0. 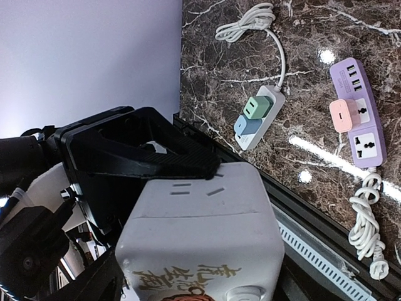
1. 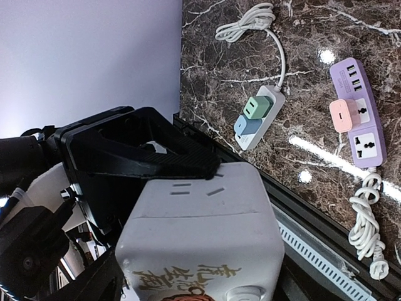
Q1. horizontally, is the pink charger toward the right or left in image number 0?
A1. Right.

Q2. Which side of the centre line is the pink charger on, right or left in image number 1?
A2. Right.

